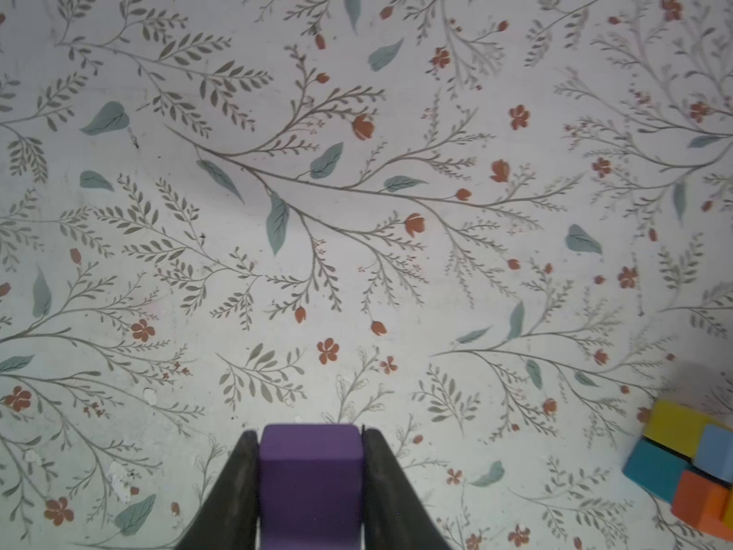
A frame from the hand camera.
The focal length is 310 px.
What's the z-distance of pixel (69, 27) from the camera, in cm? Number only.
17.2
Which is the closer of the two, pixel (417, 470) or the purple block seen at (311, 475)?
purple block seen at (311, 475)
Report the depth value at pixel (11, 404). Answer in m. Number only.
0.168
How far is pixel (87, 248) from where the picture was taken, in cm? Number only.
17.8
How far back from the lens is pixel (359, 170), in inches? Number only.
8.7
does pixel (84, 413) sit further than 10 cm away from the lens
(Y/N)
Y
